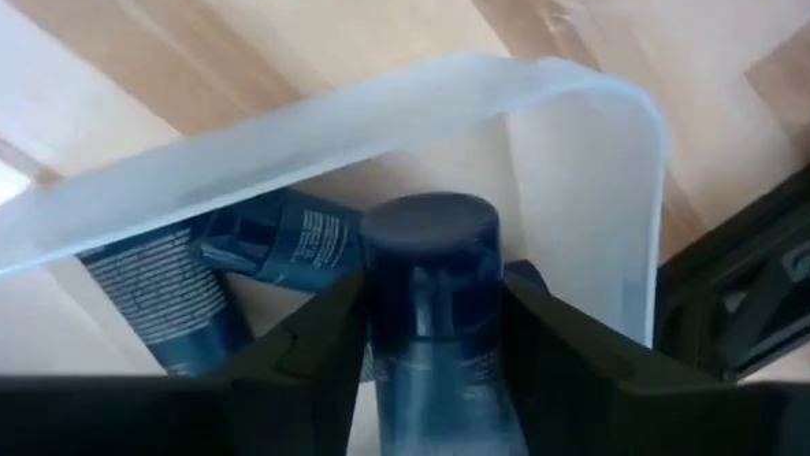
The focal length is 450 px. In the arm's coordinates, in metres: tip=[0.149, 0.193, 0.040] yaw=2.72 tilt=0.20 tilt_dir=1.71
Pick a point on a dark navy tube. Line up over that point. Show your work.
Dark navy tube: pixel (427, 259)
Where the gripper would land: (429, 286)
Offset right in the image ≈ -0.005 m
Offset up in the image ≈ 0.024 m
Image right, in the arm's axes = (cos(yaw), sin(yaw)) = (cos(2.72), sin(2.72)) = (-0.912, 0.409)
Image up, in the arm's axes = (-sin(yaw), cos(yaw)) = (-0.409, -0.912)
Move = offset right × image right + offset up × image up = -0.005 × (-0.912, 0.409) + 0.024 × (-0.409, -0.912) = (-0.005, -0.024) m
Target = tip + move = (0.149, 0.193) + (-0.005, -0.024) = (0.144, 0.169) m
Length of the move = √((-0.005)² + (-0.024)²) = 0.025 m
Lined up to begin with (within 0.02 m)? 0.025 ≥ 0.02, so no
